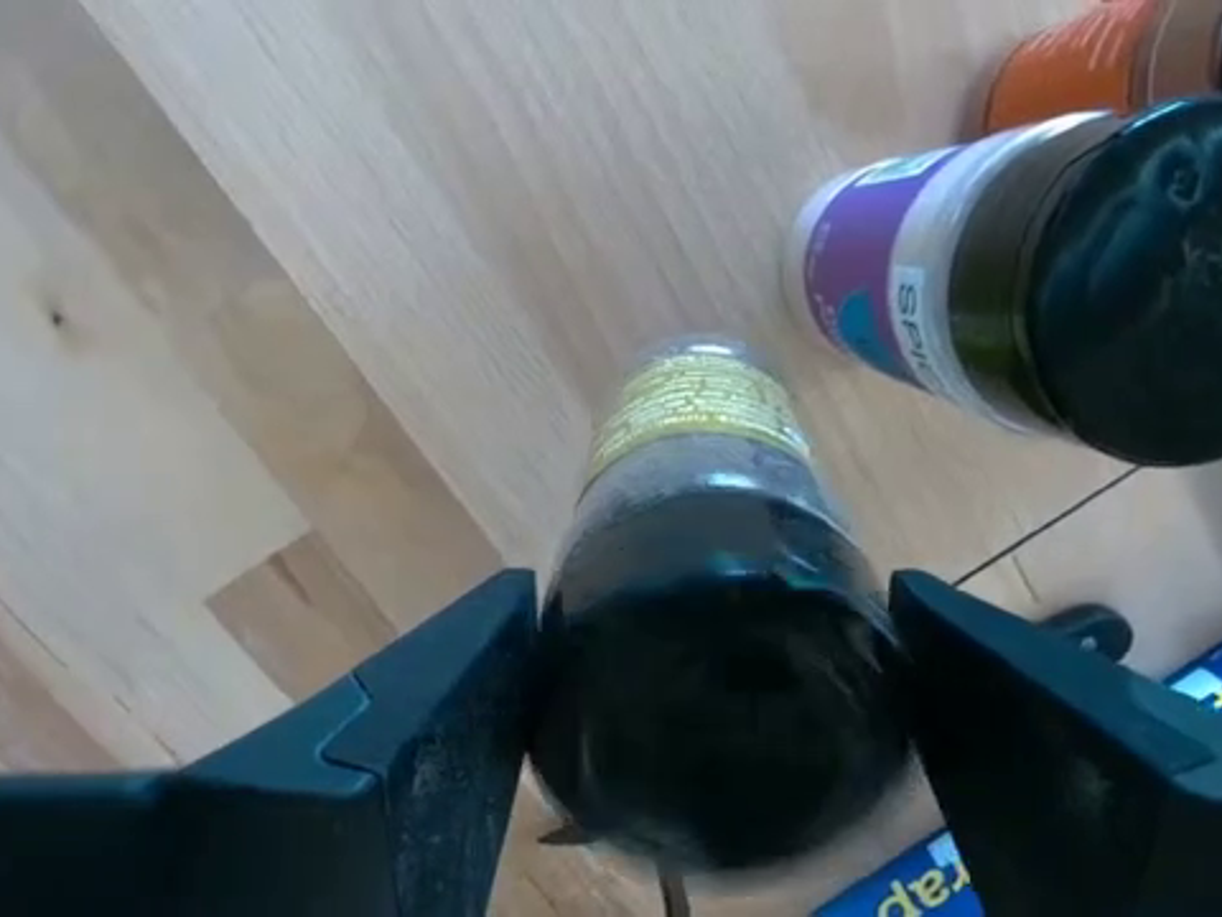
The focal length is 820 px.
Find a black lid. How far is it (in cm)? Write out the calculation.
Pixel: (1197, 278)
Endpoints: (1196, 100), (1196, 462)
Size in pixels = 462 − 100 = 362 px
Real size ≈ 4.2 cm
Distance = focal length × real size / size in pixels = 820 × 4.2 / 362 = 9.5 cm
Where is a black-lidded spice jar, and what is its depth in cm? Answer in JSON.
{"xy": [721, 734], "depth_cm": 8.5}
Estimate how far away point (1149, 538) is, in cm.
27.9
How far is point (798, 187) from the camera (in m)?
0.196
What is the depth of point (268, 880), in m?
0.044
